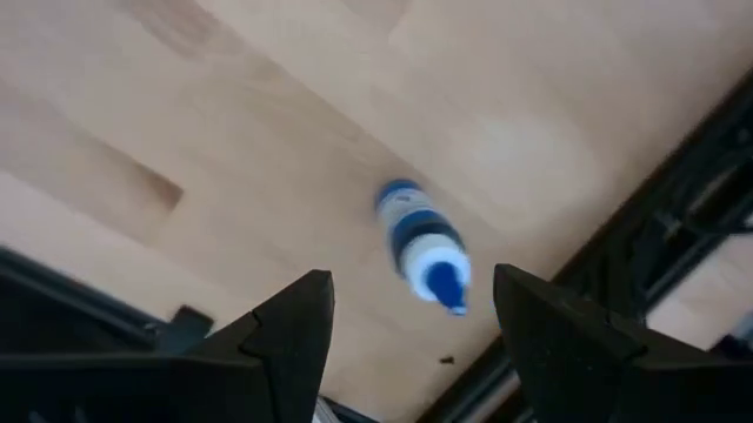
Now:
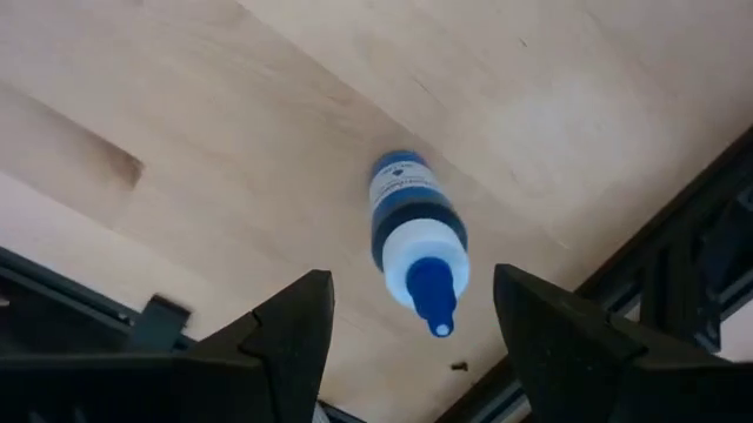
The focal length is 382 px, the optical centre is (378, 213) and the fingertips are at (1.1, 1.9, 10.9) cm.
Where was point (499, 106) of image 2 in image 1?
[476, 143]
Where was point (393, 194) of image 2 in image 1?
[407, 216]
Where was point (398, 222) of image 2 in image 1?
[415, 236]
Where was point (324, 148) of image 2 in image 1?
[338, 177]
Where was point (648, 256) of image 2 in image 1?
[594, 261]
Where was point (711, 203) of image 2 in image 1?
[637, 220]
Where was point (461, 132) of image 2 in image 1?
[448, 163]
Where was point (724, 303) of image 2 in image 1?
[650, 298]
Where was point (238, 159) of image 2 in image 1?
[265, 187]
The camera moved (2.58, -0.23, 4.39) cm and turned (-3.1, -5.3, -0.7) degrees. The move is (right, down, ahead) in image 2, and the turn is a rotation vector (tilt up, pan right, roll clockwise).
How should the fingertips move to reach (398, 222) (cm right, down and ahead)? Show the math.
In image 1: (415, 236)
Lens distortion: small
With the camera's turn undone = (415, 236) rotated by (3.1, 5.3, 0.7) degrees = (451, 216)
Parallax in x = 451 - 398 = 53 px
Pixels from centre = 451 - 378 = 73 px
Depth = (focal length * move right - pixels from centre * move ahead) / parallax = (382 * 2.58 - 73 * 4.39) / 53 = (985.56 - 320.47) / 53 = 665.09 / 53 = 12.5 cm
Right of the camera = (x - centre x) * depth / focal length = (398 - 378) * 12.5 / 382 = 0.7 cm
Down from the camera = (y - centre y) * depth / focal length = (222 - 213) * 12.5 / 382 = 0.3 cm
From the fingertips = (right, down, depth) - fingertips = (0.7, 0.3, 12.5) - (1.1, 1.9, 10.9) = (-0.4, -1.6, 1.6) cm
Between the fingers? no
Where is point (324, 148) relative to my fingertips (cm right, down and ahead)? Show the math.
In image 1: (338, 177)
Lens distortion: small
With the camera's turn undone = (338, 177) rotated by (3.1, 5.3, 0.7) degrees = (374, 156)
Parallax in x = 374 - 324 = 50 px
Pixels from centre = 374 - 378 = -4 px
Depth = (focal length * move right - pixels from centre * move ahead) / parallax = (382 * 2.58 - (-4) * 4.39) / 50 = (985.56 - (-17.56)) / 50 = 1003.12 / 50 = 20.1 cm
Right of the camera = (x - centre x) * depth / focal length = (324 - 378) * 20.1 / 382 = -2.8 cm
Down from the camera = (y - centre y) * depth / focal length = (148 - 213) * 20.1 / 382 = -3.4 cm
From the fingertips = (right, down, depth) - fingertips = (-2.8, -3.4, 20.1) - (1.1, 1.9, 10.9) = (-3.9, -5.3, 9.2) cm
Between the fingers? no
